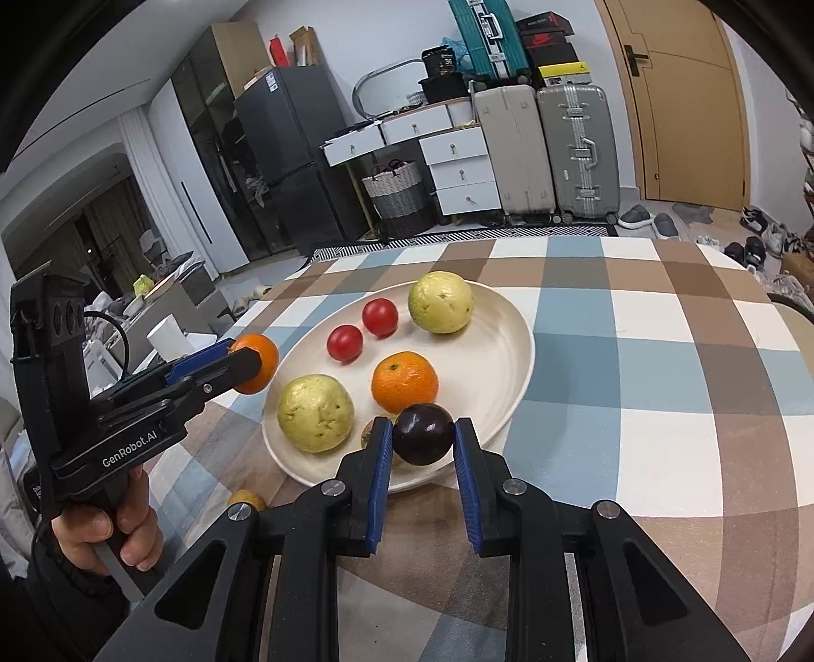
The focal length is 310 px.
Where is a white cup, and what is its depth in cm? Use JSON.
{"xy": [168, 338], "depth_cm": 62.4}
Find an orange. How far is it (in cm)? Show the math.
Position in the image: (405, 380)
Endpoints: (372, 392), (434, 371)
Size in the image = √((434 - 372)² + (392 - 371)²) = 65 px
Physical size ≈ 4.3 cm
Depth = focal length × physical size / size in the image = 310 × 4.3 / 65 = 20.5 cm
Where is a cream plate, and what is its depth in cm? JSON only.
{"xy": [484, 364], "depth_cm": 22.7}
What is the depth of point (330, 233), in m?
2.172
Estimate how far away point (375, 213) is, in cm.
215.2
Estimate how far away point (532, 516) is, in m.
0.064
